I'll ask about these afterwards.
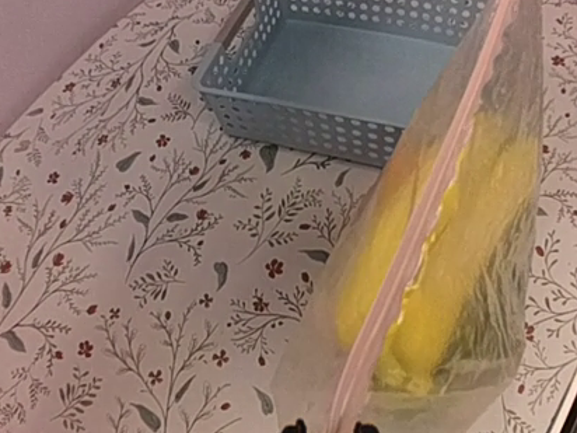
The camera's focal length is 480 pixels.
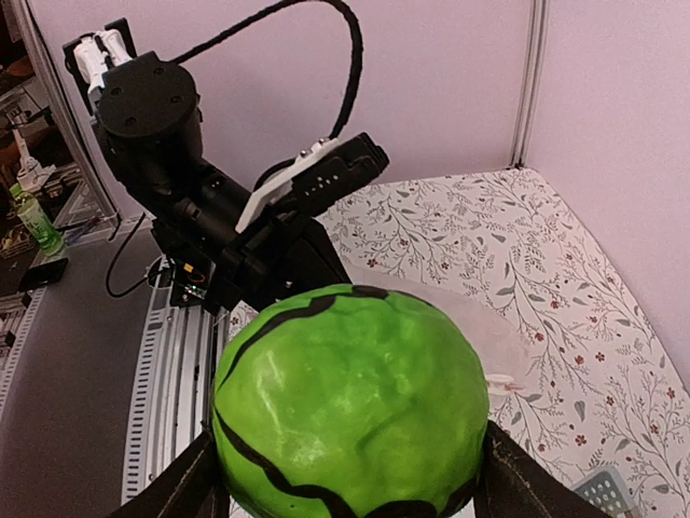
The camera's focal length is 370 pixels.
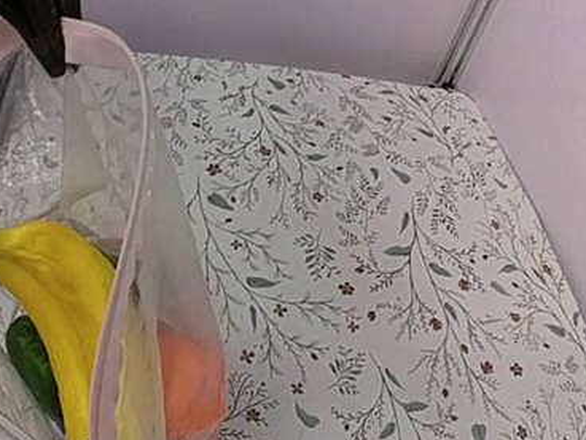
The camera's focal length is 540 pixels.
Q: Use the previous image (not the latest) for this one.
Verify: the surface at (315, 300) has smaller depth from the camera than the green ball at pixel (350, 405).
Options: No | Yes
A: No
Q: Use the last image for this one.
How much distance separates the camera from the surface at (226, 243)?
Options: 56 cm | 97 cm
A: 56 cm
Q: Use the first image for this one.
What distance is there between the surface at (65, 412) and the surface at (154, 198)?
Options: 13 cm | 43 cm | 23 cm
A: 23 cm
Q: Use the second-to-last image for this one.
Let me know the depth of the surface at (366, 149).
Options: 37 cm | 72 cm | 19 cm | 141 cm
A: 19 cm
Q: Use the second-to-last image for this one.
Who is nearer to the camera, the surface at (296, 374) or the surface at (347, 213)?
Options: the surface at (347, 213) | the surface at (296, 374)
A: the surface at (296, 374)
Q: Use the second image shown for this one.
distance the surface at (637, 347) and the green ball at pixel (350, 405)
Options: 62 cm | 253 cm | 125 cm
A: 62 cm
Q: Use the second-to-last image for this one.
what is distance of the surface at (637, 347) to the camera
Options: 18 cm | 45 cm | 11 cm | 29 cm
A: 45 cm
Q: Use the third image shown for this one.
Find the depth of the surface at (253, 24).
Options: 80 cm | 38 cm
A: 80 cm
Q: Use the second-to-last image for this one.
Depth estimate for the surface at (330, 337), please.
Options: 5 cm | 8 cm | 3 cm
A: 8 cm
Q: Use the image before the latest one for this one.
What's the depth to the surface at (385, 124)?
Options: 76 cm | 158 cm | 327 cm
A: 76 cm
